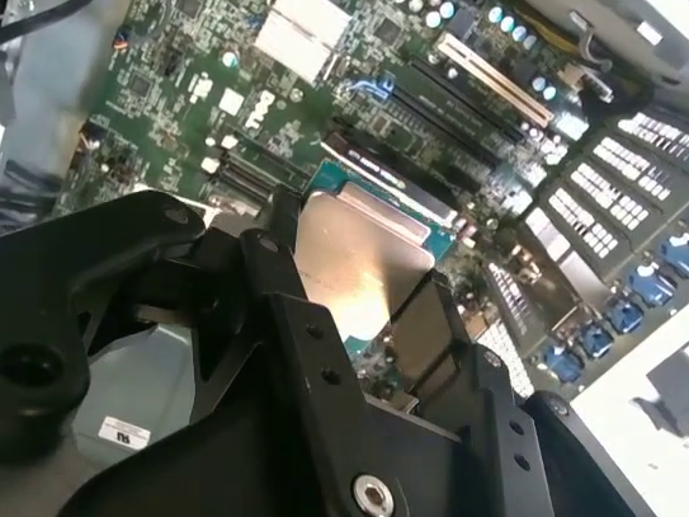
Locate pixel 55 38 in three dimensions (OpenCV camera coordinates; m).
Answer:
(-0.185, -0.140, 0.320)

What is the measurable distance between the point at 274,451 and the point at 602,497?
2.51 inches

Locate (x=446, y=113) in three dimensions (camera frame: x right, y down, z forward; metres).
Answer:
(0.066, -0.094, 0.328)

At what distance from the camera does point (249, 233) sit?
11.6 cm

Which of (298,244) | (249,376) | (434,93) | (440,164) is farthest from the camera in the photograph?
(440,164)

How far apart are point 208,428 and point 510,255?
0.307 meters

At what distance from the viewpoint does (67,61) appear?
0.327 metres

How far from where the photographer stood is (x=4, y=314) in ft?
0.213

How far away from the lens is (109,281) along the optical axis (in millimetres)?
84

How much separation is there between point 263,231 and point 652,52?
202 mm

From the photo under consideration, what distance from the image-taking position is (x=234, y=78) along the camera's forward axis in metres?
0.318

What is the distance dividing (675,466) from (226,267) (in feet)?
2.029

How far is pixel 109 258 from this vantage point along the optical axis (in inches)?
3.29

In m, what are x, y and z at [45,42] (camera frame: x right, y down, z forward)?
(-0.192, -0.138, 0.321)

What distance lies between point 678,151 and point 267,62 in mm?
238

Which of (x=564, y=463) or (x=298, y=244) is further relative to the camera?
(x=298, y=244)

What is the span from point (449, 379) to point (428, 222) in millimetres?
46

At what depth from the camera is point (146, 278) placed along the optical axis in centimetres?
9.4

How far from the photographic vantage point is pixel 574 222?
310mm

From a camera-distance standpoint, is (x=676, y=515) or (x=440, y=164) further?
(x=676, y=515)

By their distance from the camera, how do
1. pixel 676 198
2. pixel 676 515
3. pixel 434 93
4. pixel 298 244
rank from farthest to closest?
1. pixel 676 515
2. pixel 434 93
3. pixel 676 198
4. pixel 298 244

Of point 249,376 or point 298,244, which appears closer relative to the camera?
point 249,376

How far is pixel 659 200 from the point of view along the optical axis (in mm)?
259
